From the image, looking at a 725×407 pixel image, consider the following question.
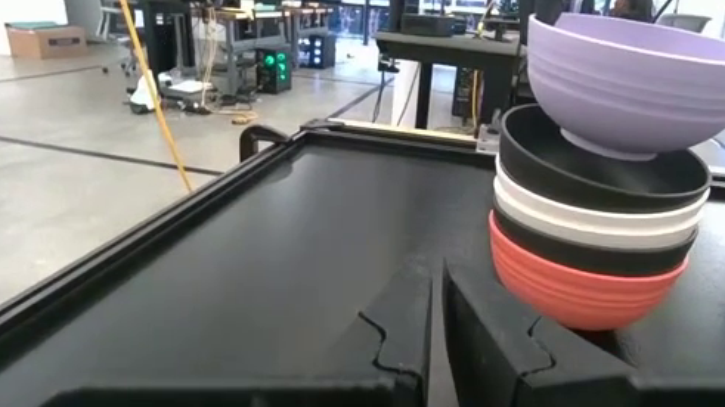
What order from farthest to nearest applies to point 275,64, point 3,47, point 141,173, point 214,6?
point 3,47 > point 275,64 > point 214,6 > point 141,173

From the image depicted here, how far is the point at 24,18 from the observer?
5.791 metres

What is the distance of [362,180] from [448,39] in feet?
2.652

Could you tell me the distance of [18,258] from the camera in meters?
2.102

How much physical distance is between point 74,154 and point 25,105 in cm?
151.0

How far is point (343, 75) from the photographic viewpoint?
5677mm

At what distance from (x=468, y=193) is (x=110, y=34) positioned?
262.62 inches

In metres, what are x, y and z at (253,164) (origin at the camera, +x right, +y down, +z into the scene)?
(-0.147, -0.053, 0.661)

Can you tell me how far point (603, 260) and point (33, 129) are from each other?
14.269 feet

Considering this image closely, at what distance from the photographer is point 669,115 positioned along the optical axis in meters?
0.255

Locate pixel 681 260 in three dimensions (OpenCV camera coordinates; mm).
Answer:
(216, 39, 308)

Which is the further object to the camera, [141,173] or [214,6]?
[214,6]

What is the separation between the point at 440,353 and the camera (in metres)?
0.350

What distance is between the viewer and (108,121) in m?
4.035

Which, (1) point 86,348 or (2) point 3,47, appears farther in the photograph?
(2) point 3,47

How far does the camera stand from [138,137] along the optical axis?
3679mm

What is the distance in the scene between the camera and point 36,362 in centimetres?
32.9

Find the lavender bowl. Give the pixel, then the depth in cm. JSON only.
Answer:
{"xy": [648, 74], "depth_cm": 24.6}
